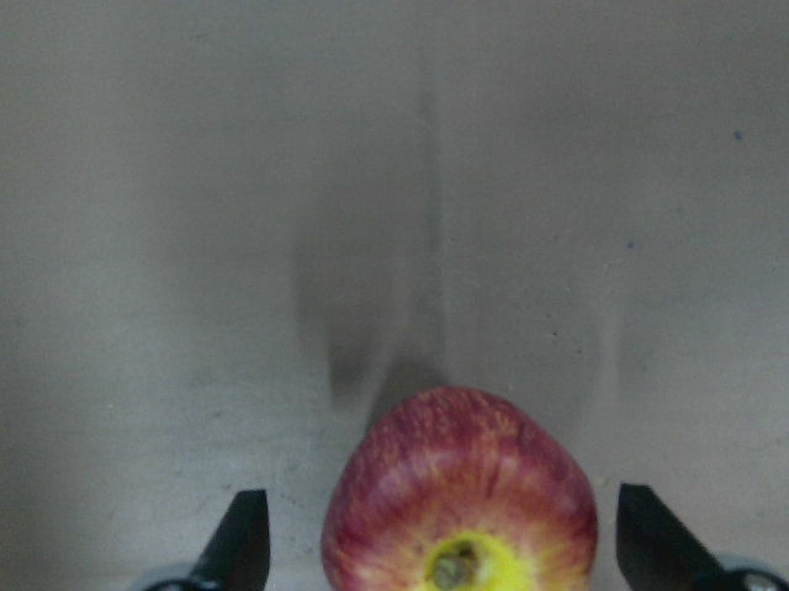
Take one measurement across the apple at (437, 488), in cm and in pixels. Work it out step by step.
Real size ≈ 5.9 cm
Edges: (335, 488), (591, 488)
Apparent size = 591 − 335 = 256 px
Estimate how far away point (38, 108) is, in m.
0.169
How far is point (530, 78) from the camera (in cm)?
17.3
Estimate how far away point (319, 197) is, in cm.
17.4
